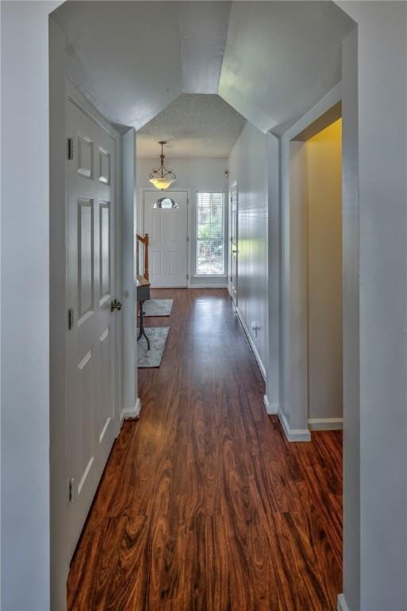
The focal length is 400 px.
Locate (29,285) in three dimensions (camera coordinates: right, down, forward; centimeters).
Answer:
(-49, -6, 113)

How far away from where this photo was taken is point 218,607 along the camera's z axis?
1.36 meters

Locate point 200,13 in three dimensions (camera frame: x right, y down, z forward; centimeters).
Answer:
(-1, -124, 171)

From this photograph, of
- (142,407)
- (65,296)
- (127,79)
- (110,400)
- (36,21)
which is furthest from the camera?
(142,407)

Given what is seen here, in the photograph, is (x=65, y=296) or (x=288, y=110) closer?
(x=65, y=296)

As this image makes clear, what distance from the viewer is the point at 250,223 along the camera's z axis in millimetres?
4492

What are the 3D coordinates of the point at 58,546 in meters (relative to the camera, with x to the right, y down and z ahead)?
(-0.45, 0.74, 1.24)

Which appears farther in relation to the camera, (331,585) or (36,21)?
(331,585)

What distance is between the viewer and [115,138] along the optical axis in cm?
237

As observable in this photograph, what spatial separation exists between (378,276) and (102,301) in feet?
4.58

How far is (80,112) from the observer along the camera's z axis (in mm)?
1663

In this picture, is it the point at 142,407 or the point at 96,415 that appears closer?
the point at 96,415

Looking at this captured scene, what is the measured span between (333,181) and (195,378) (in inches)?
78.5

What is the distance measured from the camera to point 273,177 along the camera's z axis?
269cm

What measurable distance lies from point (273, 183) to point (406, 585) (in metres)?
2.24

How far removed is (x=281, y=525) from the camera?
1.76 metres

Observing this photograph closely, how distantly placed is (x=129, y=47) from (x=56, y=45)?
1.67 ft

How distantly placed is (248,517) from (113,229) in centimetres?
169

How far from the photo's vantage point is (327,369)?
261 centimetres

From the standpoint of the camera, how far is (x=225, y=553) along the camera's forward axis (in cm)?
160

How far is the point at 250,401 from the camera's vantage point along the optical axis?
10.2ft

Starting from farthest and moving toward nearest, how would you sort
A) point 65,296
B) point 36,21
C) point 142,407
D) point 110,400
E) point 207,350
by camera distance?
point 207,350
point 142,407
point 110,400
point 65,296
point 36,21

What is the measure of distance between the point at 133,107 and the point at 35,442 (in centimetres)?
183
